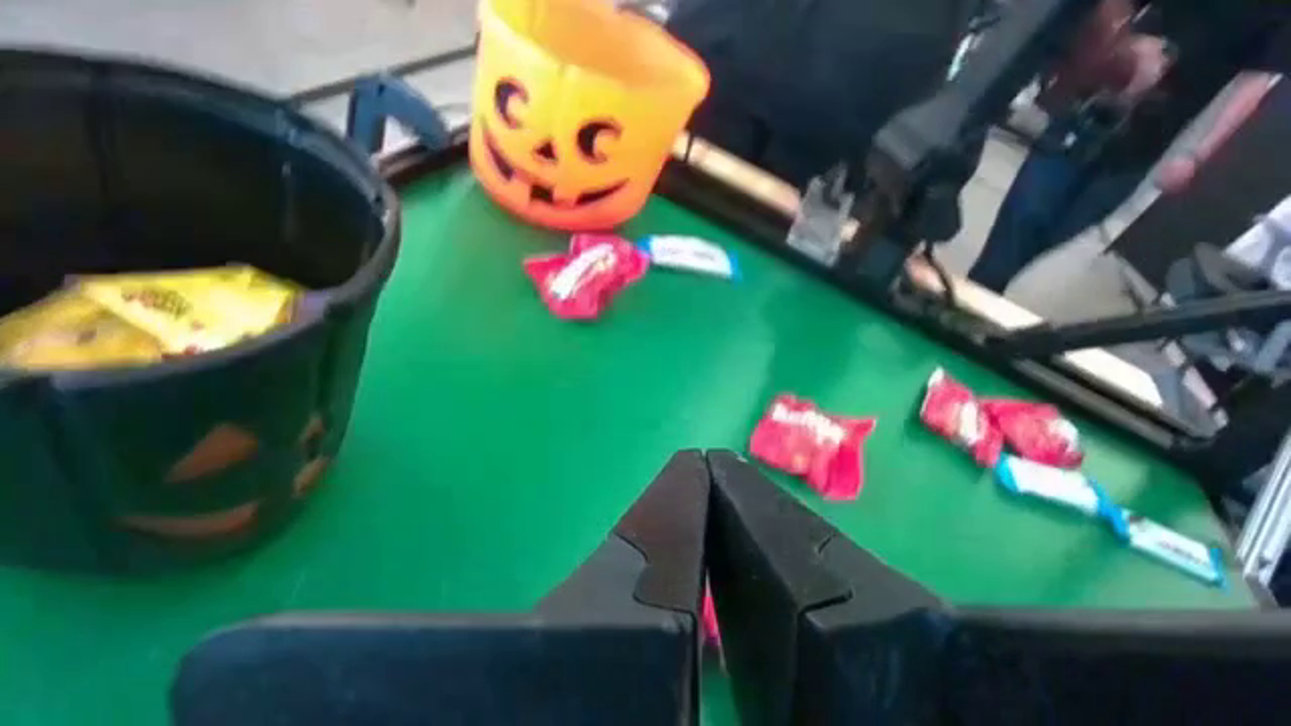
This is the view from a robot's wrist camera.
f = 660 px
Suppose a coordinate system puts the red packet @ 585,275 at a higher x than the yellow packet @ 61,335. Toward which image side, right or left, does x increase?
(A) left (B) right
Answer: (B) right
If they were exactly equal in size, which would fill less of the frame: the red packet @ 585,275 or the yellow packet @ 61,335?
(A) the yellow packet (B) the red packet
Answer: (B) the red packet
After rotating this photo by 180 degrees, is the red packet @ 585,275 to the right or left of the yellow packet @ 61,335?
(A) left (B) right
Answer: (A) left
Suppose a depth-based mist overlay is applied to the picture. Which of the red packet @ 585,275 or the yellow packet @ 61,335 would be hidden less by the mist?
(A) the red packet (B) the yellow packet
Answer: (B) the yellow packet
